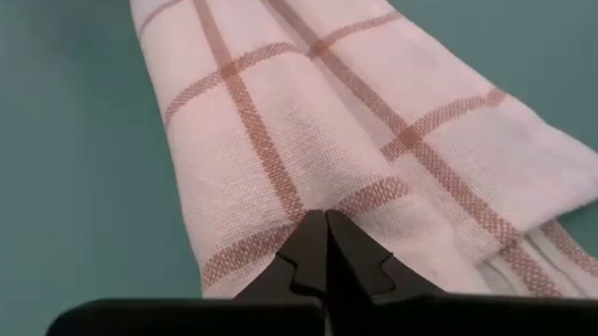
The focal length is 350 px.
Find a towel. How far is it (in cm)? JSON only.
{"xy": [315, 99], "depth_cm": 12.6}
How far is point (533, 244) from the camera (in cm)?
11.0
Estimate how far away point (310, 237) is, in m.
0.083
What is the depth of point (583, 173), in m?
0.115
